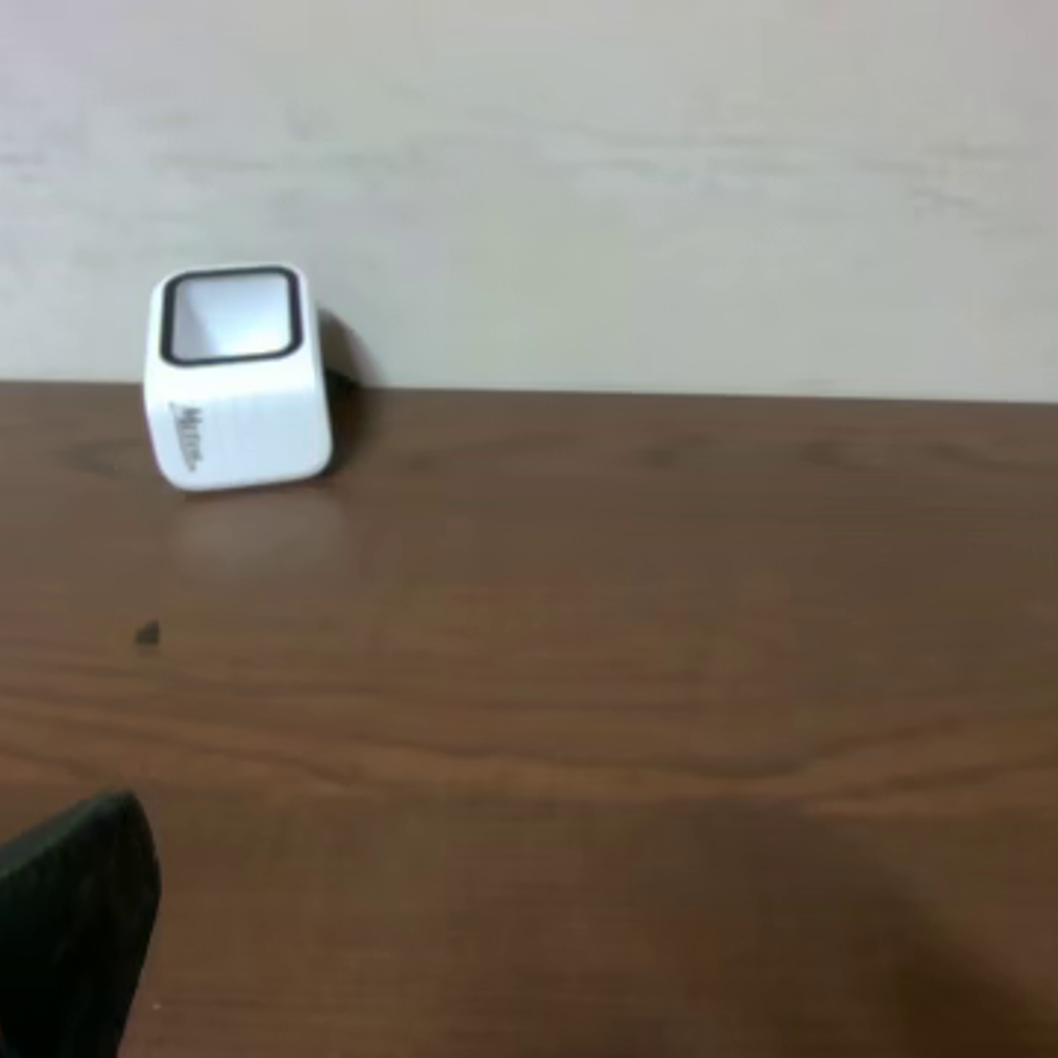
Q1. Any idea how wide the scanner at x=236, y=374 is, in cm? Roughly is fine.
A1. approximately 8 cm

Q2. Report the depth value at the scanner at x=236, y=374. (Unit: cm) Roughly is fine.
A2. approximately 47 cm

